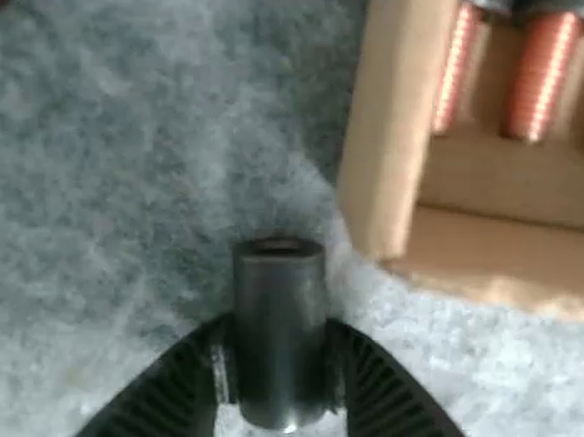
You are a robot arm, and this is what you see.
Q: How far away does the black sleeve at (282, 304) sit from the point where this was shot, in mm? Number only.
A: 93
Q: I'd like the distance from the camera to point (221, 333). Answer in mm. Number only.
A: 100
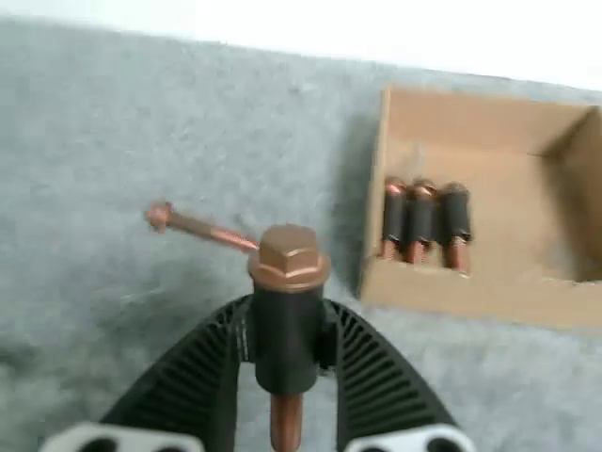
Q: How far away does point (153, 250) sit from the point where this was shot, in mm? Number only.
A: 275
Q: I'd like the distance from the camera to the black sleeve at (284, 351). Answer in mm. Number only.
A: 111
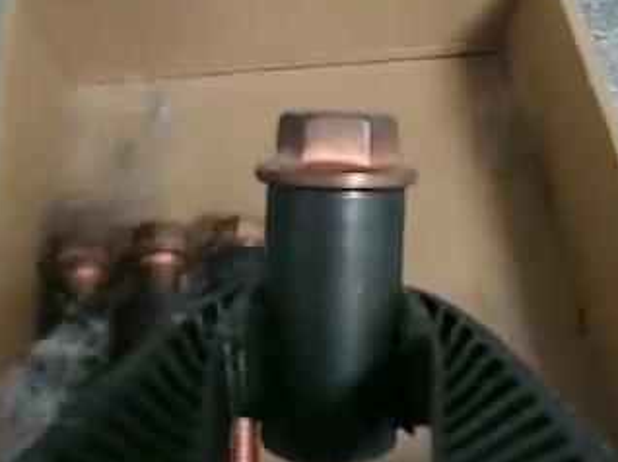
Q: How far away does the box at (585, 175) sit from the point where this was shot, in mm? Number only.
A: 248
Q: I'd like the distance from the camera to point (325, 241). Answer in mm. Number only.
A: 113
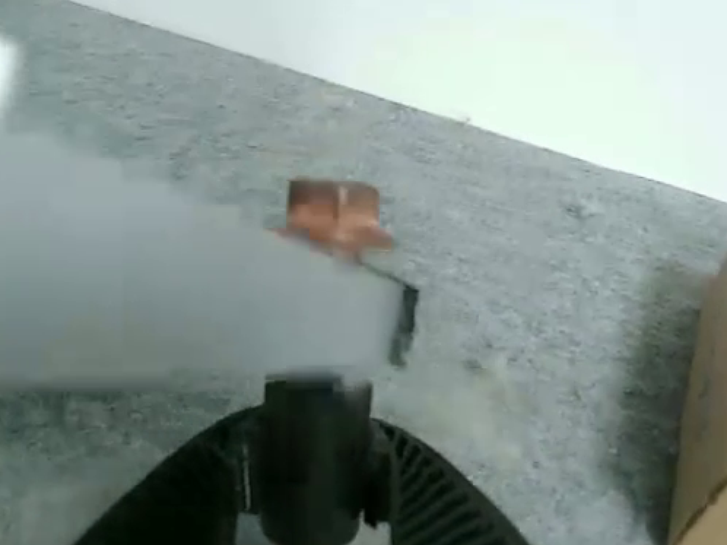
Q: How far away does the copper bolt at (333, 212) sit from the point where this was shot, in mm? Number only.
A: 97
Q: I'd like the distance from the camera to point (714, 491). Answer in mm. Number only.
A: 197
